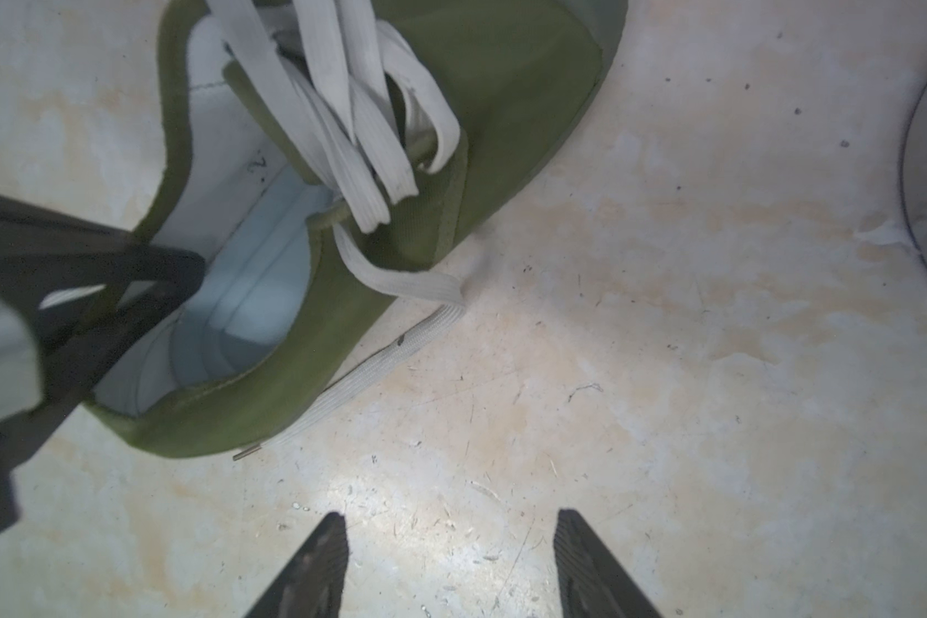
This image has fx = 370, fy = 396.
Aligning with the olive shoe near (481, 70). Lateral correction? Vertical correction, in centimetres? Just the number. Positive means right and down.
(+0.9, -9.8)
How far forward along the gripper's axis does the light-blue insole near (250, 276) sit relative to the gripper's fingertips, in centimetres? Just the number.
8.0
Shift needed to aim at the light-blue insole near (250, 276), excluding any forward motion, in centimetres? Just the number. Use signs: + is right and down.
(-8.6, -2.7)
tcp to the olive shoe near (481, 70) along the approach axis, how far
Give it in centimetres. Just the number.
9.4
